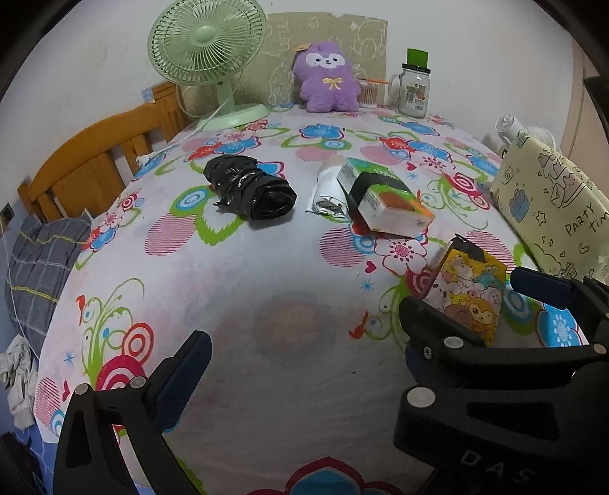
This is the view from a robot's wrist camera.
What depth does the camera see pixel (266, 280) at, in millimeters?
153
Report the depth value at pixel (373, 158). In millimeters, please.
269
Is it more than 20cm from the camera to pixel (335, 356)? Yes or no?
No.
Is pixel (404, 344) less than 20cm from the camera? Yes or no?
Yes.
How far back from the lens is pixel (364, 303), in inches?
5.5
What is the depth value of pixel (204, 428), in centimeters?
9.1
